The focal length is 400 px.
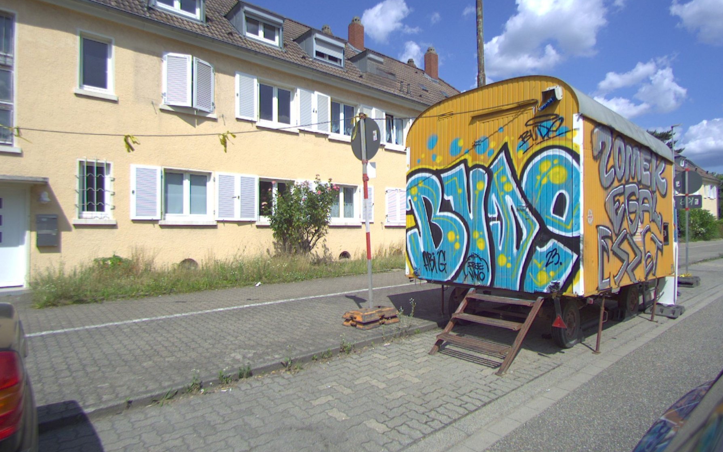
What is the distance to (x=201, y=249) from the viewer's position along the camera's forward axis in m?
10.9

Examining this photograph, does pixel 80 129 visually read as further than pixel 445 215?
Yes

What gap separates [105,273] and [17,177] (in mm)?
2456

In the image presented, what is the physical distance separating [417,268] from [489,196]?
1.46m

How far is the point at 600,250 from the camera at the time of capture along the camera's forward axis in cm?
448

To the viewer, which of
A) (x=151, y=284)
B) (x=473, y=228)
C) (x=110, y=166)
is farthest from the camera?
(x=110, y=166)

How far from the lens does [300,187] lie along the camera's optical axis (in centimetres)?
1098

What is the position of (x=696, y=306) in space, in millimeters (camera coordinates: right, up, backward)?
(6122, -1425, -7536)

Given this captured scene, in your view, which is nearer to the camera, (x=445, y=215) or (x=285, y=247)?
(x=445, y=215)

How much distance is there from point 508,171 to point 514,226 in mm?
633

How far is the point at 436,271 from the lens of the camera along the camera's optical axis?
5.61m

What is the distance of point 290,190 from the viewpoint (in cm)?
1120

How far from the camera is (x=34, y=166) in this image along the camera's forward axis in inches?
334

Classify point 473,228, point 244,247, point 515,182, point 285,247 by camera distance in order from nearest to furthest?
point 515,182
point 473,228
point 244,247
point 285,247

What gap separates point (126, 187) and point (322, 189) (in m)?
4.84

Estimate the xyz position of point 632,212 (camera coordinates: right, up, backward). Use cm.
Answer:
(353, 16, -531)

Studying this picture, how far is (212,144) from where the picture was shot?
36.4 ft

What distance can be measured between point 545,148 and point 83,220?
31.5 ft

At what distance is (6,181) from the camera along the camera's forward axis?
26.4ft

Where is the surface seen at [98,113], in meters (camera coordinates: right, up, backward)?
(-6.22, 2.55, -9.26)

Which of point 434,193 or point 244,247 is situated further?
point 244,247

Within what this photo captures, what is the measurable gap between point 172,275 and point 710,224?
43.5 meters

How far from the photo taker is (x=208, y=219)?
1113cm
